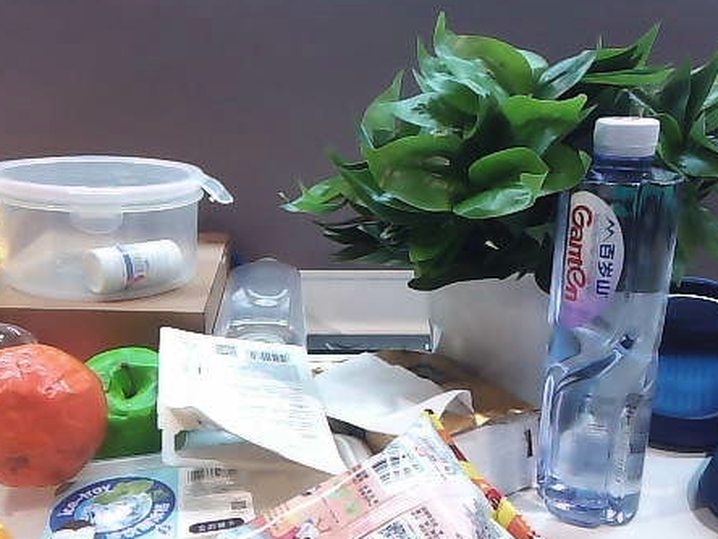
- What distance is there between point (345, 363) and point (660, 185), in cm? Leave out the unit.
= 24.5
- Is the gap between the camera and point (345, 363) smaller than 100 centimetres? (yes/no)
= yes
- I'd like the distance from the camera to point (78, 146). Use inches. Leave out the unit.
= 29.5
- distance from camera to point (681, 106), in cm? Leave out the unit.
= 43.1
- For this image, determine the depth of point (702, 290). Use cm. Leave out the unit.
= 63.5
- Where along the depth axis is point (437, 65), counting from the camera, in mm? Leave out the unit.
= 436
